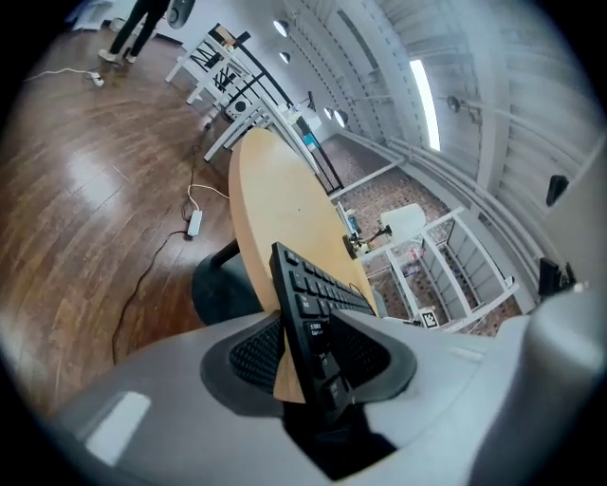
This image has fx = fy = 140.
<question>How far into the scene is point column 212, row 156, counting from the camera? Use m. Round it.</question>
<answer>1.2 m or so.</answer>
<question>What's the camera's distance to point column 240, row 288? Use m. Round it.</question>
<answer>Roughly 0.9 m.</answer>
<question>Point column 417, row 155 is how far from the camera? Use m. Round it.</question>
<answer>Depth: 2.3 m.</answer>
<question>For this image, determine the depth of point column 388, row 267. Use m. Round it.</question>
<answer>Depth: 1.9 m.</answer>
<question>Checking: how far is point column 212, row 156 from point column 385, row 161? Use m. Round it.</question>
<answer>Approximately 3.9 m.</answer>
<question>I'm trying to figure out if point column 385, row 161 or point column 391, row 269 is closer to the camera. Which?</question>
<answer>The closer one is point column 391, row 269.</answer>
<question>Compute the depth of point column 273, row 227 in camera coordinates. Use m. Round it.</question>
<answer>0.2 m or so.</answer>
